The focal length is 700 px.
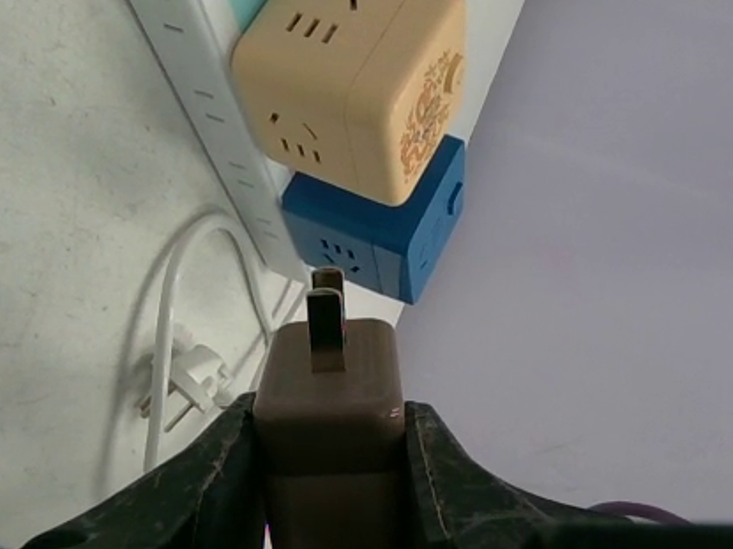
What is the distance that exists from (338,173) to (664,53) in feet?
2.078

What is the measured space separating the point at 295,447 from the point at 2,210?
12.9cm

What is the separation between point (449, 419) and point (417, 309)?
4.84 inches

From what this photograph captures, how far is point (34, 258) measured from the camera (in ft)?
0.703

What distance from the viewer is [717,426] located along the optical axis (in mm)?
680

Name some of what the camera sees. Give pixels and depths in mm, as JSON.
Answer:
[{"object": "smooth beige cube", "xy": [352, 75], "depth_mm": 210}, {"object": "plug", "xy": [329, 410], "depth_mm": 117}, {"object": "blue cube", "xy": [378, 232], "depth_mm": 280}]

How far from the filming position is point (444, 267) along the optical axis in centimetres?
75.8

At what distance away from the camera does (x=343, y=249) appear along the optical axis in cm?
30.2

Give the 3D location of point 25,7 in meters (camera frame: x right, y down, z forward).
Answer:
(-0.088, -0.068, 0.183)

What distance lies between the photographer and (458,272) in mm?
755

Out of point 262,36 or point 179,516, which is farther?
point 262,36

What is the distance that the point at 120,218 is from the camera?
247 millimetres

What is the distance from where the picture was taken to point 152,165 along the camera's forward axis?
0.255 meters

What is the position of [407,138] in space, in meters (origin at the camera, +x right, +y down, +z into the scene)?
(0.013, -0.043, 0.224)

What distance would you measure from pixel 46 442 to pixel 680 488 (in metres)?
0.630

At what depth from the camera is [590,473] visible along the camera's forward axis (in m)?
0.700

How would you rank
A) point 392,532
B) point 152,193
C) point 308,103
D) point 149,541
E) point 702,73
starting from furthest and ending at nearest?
point 702,73 → point 152,193 → point 308,103 → point 392,532 → point 149,541
